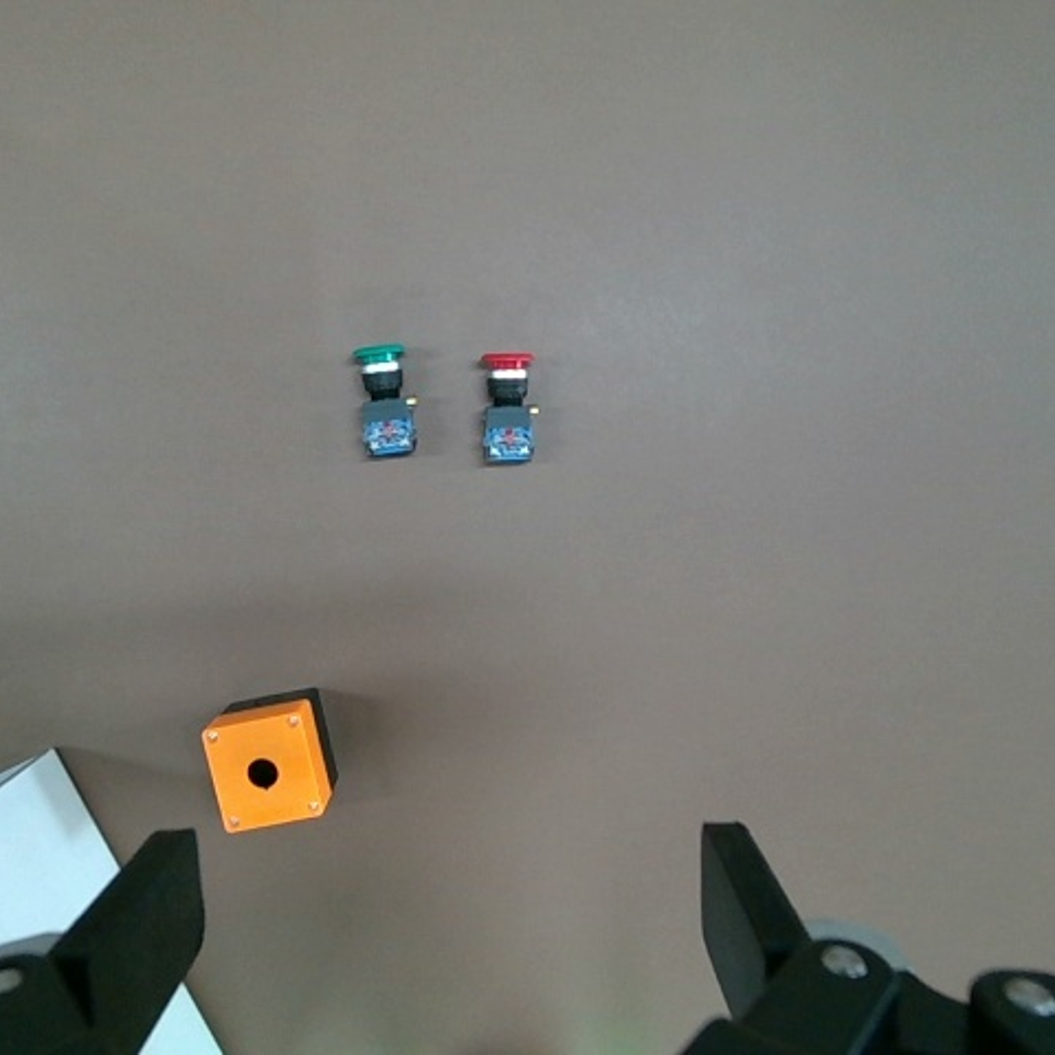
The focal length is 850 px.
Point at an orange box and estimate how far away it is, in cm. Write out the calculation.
Location: (267, 748)
Edge pixels: (256, 700), (284, 823)
Size in pixels = sqrt((284 - 256)^2 + (823 - 700)^2) = 126 px
Real size: about 8.9 cm
Depth = focal length * real size / size in pixels = 850 * 8.9 / 126 = 60.0 cm
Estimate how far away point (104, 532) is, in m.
0.65
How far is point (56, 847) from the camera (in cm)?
60.7
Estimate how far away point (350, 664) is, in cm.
65.8
